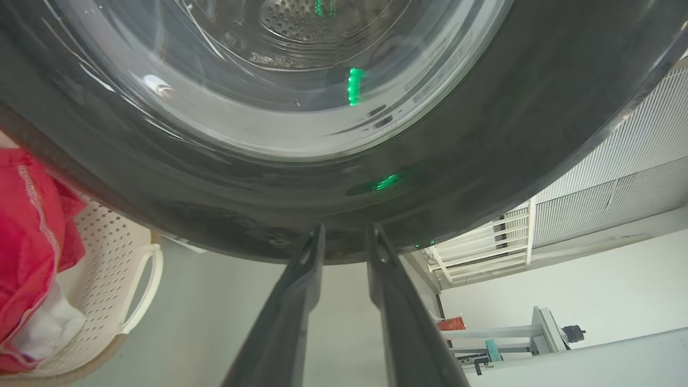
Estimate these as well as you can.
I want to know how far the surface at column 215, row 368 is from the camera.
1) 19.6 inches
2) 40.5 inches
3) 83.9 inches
1)
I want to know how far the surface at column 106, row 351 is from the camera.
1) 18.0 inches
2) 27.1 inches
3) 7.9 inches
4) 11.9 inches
4)
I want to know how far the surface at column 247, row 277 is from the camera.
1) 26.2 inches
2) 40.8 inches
1)
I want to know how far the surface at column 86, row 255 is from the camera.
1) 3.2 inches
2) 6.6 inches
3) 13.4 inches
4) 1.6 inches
3)
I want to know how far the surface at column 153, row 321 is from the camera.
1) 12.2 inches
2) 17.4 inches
2)
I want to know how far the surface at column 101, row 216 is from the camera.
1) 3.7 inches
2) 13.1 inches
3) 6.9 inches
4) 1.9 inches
2)
